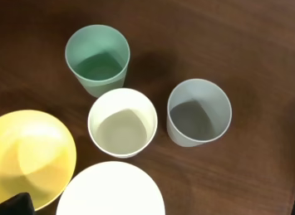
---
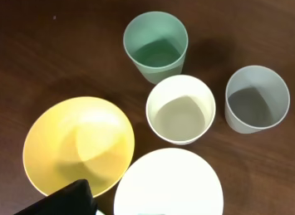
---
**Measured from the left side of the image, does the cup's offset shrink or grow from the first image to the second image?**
grow

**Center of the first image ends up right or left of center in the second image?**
right

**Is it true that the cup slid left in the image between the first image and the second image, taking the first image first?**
no

